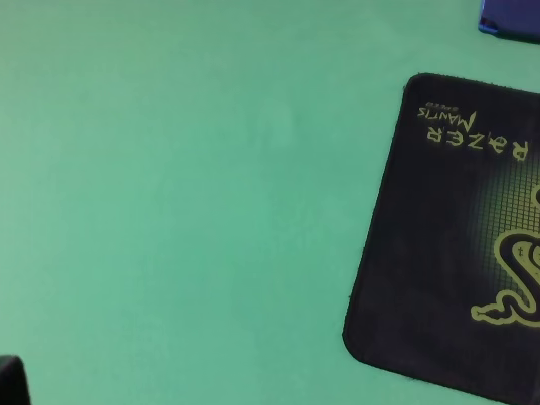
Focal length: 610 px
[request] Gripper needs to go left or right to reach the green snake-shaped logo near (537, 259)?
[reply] My answer: right.
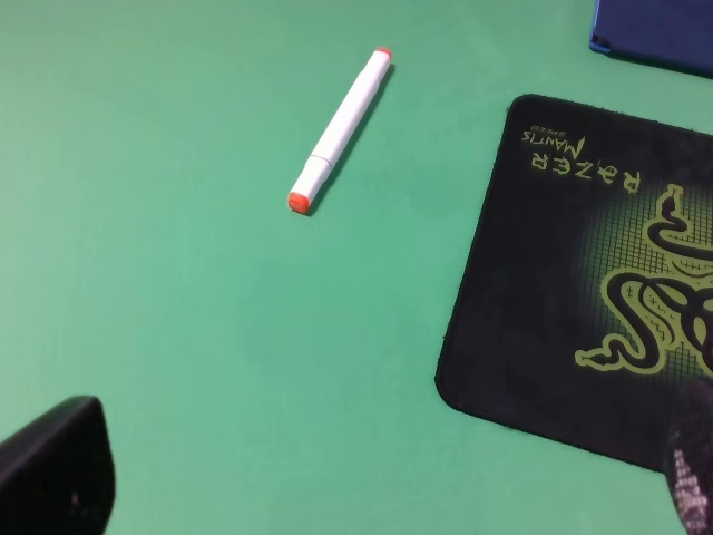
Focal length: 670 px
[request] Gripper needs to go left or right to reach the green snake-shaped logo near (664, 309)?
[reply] My answer: right.
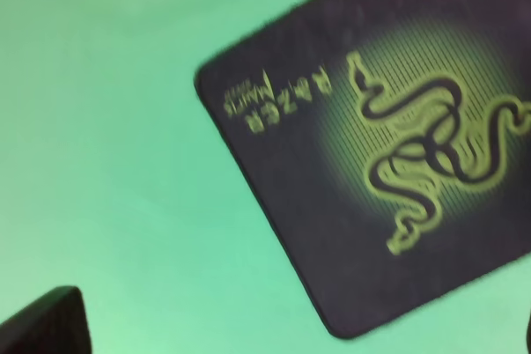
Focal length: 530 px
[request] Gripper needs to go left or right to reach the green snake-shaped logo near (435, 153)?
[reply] My answer: right.
